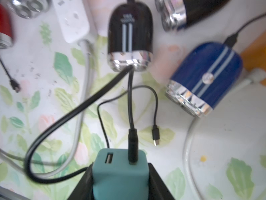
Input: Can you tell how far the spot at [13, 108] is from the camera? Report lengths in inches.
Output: 7.5 inches
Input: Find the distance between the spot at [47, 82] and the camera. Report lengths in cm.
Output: 17.9 centimeters
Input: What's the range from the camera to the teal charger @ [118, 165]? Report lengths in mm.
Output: 76 millimeters
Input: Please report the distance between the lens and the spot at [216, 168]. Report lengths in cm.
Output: 16.0 centimeters
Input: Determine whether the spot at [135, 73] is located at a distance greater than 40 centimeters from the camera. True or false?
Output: False
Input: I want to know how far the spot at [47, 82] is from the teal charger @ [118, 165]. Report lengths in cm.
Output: 18.8 centimeters
